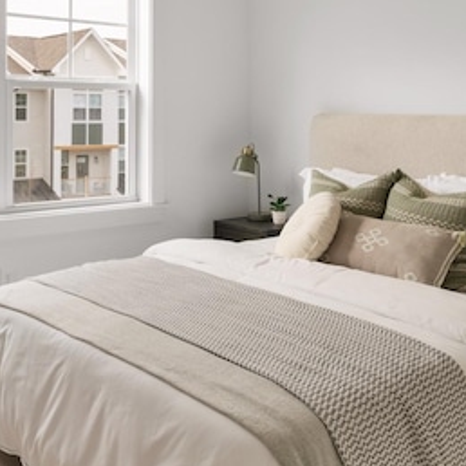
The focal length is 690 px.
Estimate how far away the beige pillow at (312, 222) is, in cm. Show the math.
Opposite edges: (329, 192), (291, 259)
Real size ≈ 34.0 cm
Size in pixels = √((329 - 291)² + (259 - 192)²) = 77 px
Distance = focal length × real size / size in pixels = 690 × 34.0 / 77 = 304.7 cm
